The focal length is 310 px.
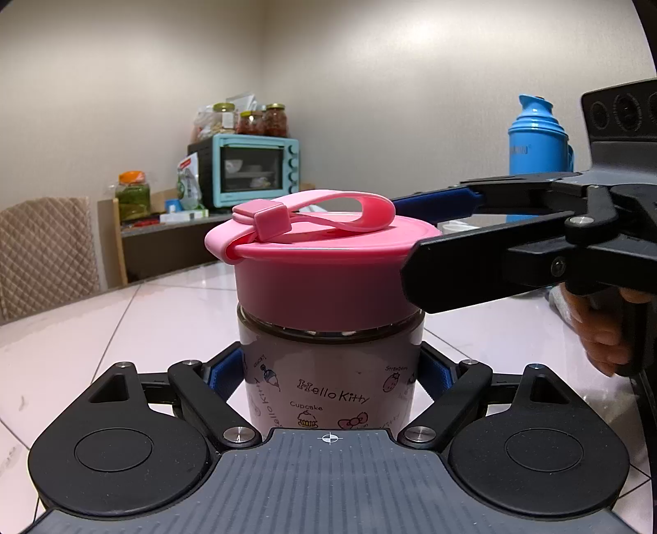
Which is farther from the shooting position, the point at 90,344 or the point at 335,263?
the point at 90,344

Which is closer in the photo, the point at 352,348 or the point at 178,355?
the point at 352,348

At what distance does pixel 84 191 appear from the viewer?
2.795ft

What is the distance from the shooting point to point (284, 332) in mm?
91

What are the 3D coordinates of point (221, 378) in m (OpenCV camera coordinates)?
(-0.037, 0.036, 0.096)

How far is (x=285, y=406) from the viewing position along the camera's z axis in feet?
0.321

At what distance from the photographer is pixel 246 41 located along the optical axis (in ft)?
4.086

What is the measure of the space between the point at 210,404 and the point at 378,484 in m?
0.048

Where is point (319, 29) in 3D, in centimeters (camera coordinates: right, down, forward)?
(-5.3, -112.4, 110.5)

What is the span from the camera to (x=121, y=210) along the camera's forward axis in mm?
904

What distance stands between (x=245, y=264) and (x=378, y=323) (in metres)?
0.044

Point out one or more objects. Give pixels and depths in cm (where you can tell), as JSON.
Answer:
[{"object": "white tiled table", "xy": [102, 328], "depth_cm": 30.3}, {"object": "blue thermos", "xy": [538, 136], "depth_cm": 38.8}, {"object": "pink loop strap", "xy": [329, 214]}, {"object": "Hello Kitty bottle", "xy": [329, 385], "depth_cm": 9.2}, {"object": "teal toaster oven", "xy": [255, 170], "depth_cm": 120.8}]

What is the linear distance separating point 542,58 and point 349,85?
2.530 ft

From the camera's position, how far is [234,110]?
3.462 ft

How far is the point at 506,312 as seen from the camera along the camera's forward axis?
0.367 metres

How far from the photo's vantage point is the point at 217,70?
1.175m

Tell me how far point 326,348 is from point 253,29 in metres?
1.818

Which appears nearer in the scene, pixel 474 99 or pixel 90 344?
pixel 90 344
